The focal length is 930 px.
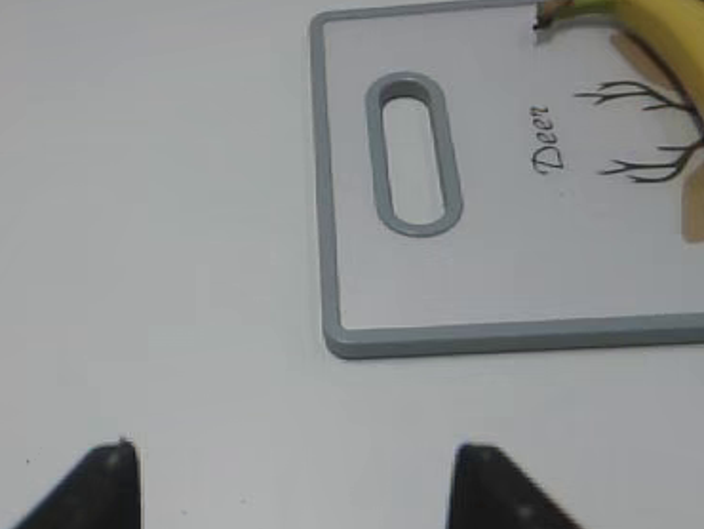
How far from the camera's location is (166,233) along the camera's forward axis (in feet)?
1.448

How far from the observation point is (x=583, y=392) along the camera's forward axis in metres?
0.382

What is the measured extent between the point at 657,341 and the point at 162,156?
0.250 metres

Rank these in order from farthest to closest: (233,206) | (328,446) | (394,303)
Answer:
(233,206) > (394,303) > (328,446)

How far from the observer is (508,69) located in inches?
19.62

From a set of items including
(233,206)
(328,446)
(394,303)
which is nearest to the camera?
(328,446)

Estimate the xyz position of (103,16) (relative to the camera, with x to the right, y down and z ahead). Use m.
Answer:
(-0.148, -0.148, 0.549)

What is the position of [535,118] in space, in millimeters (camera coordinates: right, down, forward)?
(91, -72, 474)

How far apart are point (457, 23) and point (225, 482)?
0.293 meters

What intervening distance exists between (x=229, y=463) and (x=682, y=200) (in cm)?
23.5

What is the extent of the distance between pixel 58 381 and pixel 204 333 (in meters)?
0.066

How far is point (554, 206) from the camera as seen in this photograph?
43.9cm

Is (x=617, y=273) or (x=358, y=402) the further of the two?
(x=617, y=273)

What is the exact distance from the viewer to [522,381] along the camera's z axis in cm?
38.6

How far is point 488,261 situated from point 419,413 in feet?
0.267

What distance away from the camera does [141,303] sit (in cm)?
41.6

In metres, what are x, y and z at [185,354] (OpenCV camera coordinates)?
(-0.072, 0.039, 0.398)

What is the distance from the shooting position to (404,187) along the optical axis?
45.1cm

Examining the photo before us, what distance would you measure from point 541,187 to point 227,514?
0.210m

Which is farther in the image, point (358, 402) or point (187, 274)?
point (187, 274)

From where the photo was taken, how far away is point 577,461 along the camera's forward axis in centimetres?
36.4

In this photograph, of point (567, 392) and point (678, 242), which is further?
point (678, 242)

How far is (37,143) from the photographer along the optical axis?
48.4cm
